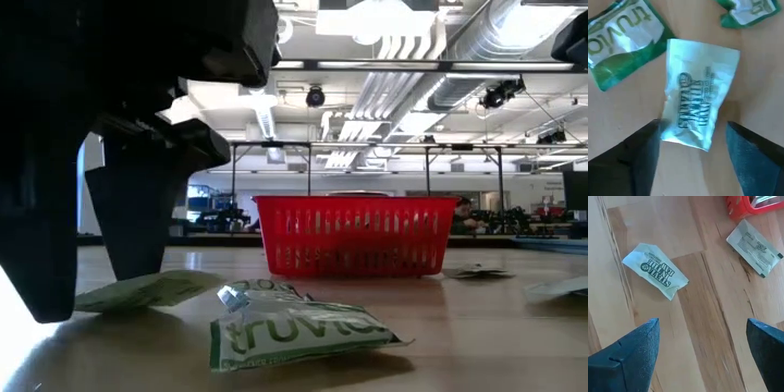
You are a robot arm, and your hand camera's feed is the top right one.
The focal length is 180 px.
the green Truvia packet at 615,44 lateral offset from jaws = 1.8 inches left
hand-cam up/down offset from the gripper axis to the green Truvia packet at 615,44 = 2.0 inches up
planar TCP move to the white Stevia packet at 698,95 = 0.0 inches right and 0.9 inches up
